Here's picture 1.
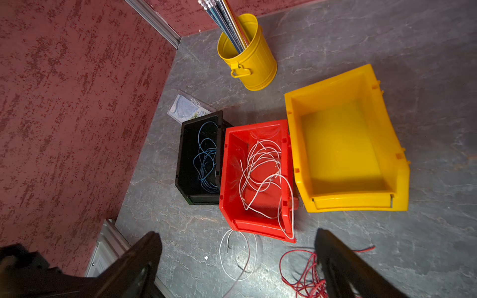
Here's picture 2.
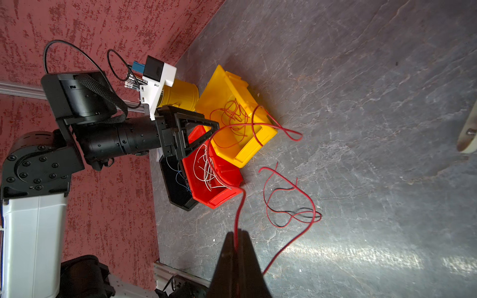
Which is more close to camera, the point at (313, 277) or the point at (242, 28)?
It looks like the point at (313, 277) is nearer.

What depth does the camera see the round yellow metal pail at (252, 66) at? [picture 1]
Depth: 14 inches.

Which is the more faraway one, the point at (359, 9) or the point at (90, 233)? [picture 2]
The point at (90, 233) is further.

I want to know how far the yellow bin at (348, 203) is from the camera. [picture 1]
Maybe 9 inches.

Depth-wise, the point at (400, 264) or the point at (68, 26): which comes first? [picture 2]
The point at (400, 264) sits closer.

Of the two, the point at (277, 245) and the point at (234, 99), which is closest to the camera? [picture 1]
I'd say the point at (277, 245).

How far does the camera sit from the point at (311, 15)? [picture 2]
The depth is 12 inches.

